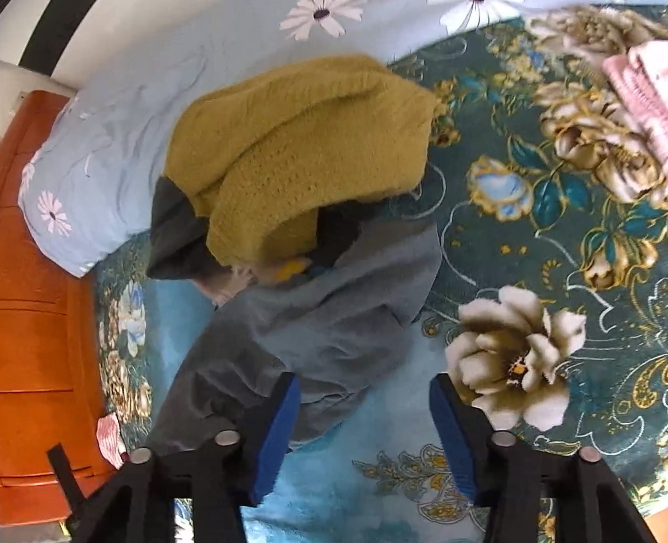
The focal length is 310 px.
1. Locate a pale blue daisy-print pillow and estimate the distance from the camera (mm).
(x=166, y=70), 494 millimeters
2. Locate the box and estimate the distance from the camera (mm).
No box in view, so I can't say.
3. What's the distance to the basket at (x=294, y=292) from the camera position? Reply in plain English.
I'd need a view that shows the basket, and this one doesn't.
